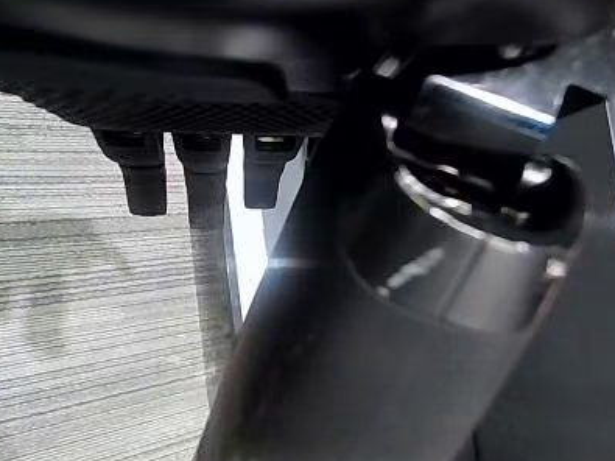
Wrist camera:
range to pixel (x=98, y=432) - 569 mm.
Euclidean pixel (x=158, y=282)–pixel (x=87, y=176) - 167 mm.
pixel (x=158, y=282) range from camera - 627 mm.
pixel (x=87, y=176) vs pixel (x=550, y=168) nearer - Pixel (x=550, y=168).
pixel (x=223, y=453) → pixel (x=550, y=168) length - 65 mm.
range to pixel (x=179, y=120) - 81 mm.
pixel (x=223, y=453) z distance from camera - 78 mm.
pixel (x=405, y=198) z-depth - 59 mm.
